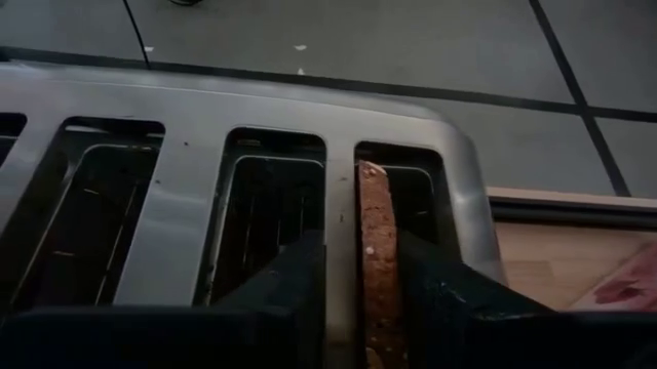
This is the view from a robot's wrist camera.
ok so the toast slice seen at (392, 268) and pixel (81, 78), which one is further away from the camera in this shot Pixel (81, 78)
What is the distance between the camera and pixel (392, 89), in cm? Approximately 165.9cm
Estimate how far from the lens pixel (612, 118) is. [cm] Approximately 175.7cm
Determine the distance from the toast slice seen at (392, 268) to pixel (81, 78). [cm] Approximately 13.3cm
Along the viewing direction, how far away is pixel (320, 70), in cm? Approximately 165.8cm
So how far away from us is pixel (166, 269) in this picture, in cm? Approximately 9.7cm
distance camera pixel (571, 109)
[cm] Approximately 175.2cm
Quick one: depth of pixel (452, 165), in cm? Approximately 13.3cm
